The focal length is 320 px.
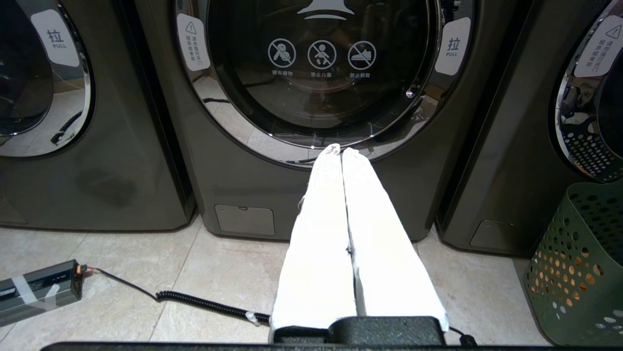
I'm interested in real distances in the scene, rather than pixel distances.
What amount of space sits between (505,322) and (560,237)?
25.2 cm

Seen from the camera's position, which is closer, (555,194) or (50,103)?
(50,103)

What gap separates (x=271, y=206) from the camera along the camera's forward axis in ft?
2.79

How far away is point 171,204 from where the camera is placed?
91.2 centimetres

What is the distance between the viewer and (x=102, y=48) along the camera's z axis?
616mm

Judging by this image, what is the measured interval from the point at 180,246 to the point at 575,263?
3.149 feet

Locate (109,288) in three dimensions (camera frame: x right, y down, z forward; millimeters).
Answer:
(-535, 289, 839)

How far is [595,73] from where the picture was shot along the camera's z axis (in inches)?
22.24

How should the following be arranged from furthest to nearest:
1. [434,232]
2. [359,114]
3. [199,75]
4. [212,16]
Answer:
[434,232], [359,114], [199,75], [212,16]

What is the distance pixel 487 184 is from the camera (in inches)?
30.17

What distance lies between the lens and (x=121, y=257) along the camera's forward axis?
2.979 ft

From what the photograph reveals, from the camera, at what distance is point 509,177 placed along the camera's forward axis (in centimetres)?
74.0

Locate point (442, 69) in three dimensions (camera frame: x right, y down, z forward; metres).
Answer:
(0.243, -0.204, 0.601)

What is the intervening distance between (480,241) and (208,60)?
0.82m

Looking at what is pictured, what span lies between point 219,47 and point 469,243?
0.80 metres

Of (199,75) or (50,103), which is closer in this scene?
(199,75)

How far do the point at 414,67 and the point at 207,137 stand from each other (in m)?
0.46

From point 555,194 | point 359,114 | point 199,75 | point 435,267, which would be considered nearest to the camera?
point 199,75

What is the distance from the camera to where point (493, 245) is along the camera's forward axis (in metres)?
0.89

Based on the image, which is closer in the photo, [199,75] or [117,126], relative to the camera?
[199,75]

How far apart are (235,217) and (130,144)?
1.037 ft

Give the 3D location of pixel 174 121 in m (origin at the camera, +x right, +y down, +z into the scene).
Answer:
(-0.307, -0.128, 0.717)

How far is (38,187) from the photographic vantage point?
0.85m
